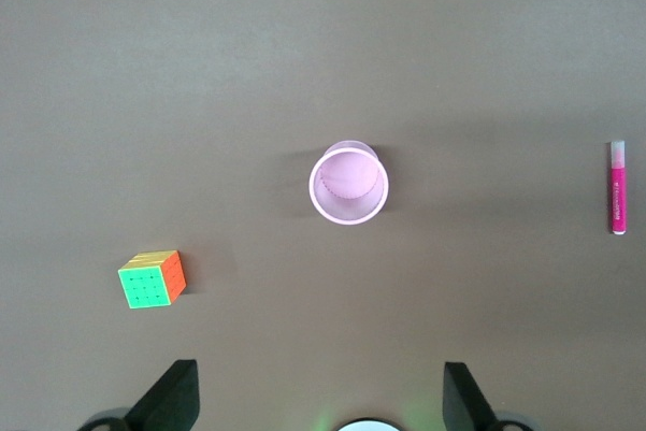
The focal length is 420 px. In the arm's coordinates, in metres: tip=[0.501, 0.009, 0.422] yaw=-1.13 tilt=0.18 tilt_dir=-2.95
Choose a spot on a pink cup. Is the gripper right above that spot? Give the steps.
Pink cup: at (348, 185)
Going straight down, the gripper lands at: (353, 195)
Gap right in the picture ≈ -0.005 m
Gap up in the picture ≈ 0.015 m
Picture right, in the arm's axes = (cos(yaw), sin(yaw)) = (cos(-1.13), sin(-1.13)) = (0.427, -0.904)
Picture up, in the arm's axes = (-sin(yaw), cos(yaw)) = (0.904, 0.427)
Move = gap right × picture right + gap up × picture up = -0.005 × (0.427, -0.904) + 0.015 × (0.904, 0.427) = (0.011, 0.011) m
Goal = tip + move = (0.501, 0.009) + (0.011, 0.011) = (0.512, 0.020) m
Length of the move = √(0.011² + 0.011²) = 0.016 m
Lined up (within 0.02 m)? 0.016 < 0.02, so yes
